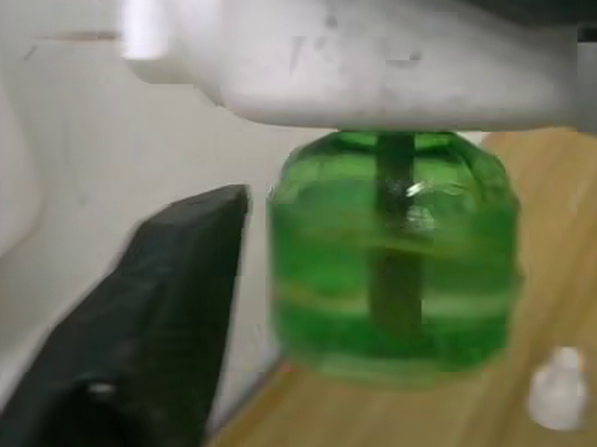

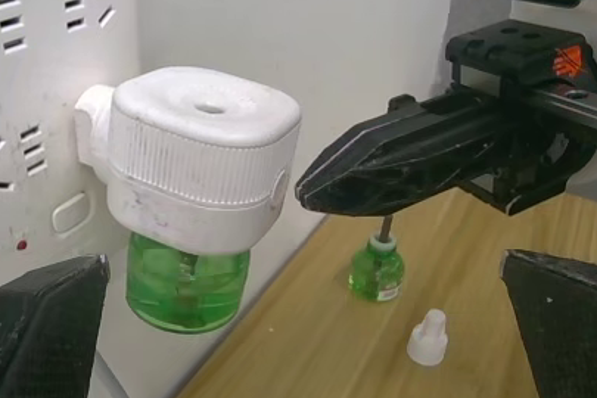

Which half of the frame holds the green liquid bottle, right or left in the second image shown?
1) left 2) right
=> 1)
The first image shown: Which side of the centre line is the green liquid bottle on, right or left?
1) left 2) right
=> 2)
